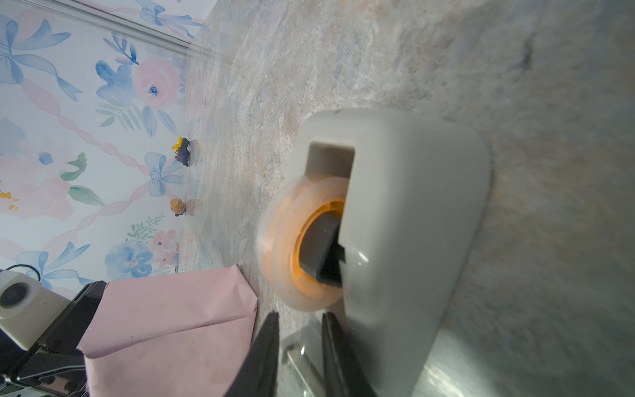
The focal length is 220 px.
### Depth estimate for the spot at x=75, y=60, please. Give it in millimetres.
596 mm

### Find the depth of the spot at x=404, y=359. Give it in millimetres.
84 mm

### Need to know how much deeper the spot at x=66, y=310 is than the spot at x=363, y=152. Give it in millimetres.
197 mm

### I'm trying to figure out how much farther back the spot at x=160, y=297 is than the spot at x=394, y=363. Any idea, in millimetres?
141 mm

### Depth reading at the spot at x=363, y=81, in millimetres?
129 mm

